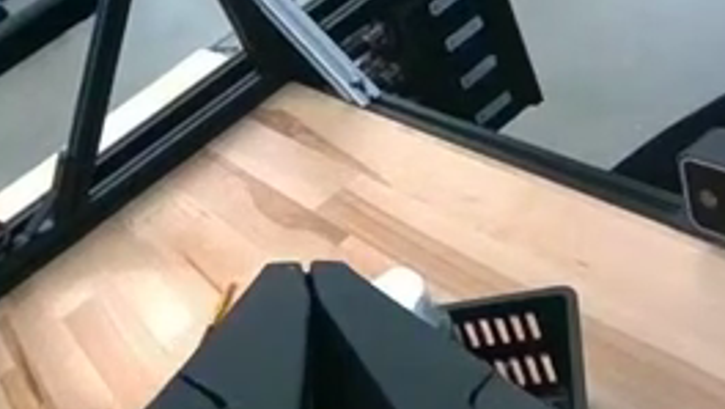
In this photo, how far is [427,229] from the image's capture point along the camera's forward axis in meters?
0.556

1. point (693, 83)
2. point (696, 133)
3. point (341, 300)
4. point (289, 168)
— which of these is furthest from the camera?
point (693, 83)

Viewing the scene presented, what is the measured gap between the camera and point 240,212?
0.649 meters

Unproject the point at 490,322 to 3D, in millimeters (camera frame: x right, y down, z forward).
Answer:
(54, 51, 412)

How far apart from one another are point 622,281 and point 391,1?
0.421 m

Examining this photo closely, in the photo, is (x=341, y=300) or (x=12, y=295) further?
(x=12, y=295)

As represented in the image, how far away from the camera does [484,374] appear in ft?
0.260

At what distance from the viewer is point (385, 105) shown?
682mm

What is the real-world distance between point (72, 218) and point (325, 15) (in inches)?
11.57

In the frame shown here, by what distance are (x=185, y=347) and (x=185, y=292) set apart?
5.3cm

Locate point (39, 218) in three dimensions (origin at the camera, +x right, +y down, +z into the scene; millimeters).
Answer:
(-263, 12, 698)

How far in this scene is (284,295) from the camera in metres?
0.095

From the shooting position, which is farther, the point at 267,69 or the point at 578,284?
the point at 267,69

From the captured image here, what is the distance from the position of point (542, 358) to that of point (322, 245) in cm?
20.2

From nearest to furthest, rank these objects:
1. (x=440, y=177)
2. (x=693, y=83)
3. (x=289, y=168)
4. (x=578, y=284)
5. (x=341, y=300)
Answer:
(x=341, y=300)
(x=578, y=284)
(x=440, y=177)
(x=289, y=168)
(x=693, y=83)

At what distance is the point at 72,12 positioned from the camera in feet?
3.632

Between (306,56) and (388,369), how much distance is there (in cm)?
65.7

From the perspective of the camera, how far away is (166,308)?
0.594 metres

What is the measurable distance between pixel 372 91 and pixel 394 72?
138 millimetres

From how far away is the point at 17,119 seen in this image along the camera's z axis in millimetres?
2916

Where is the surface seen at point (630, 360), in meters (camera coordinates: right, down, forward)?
(0.118, 0.070, 0.431)

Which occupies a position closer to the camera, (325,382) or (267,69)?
(325,382)

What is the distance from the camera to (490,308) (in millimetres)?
408
